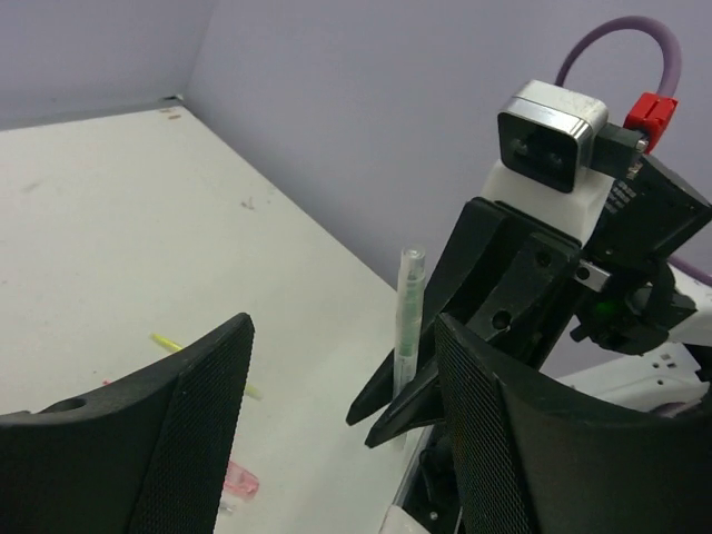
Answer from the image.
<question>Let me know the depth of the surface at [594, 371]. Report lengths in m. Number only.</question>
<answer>0.497</answer>
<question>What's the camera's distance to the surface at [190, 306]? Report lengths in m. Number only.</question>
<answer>0.550</answer>
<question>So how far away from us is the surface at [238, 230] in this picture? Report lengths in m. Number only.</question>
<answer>0.690</answer>
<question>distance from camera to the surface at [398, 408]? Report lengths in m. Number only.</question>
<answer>0.189</answer>
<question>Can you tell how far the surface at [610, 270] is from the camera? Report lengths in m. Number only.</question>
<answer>0.262</answer>
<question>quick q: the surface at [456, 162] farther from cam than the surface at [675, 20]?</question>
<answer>Yes</answer>
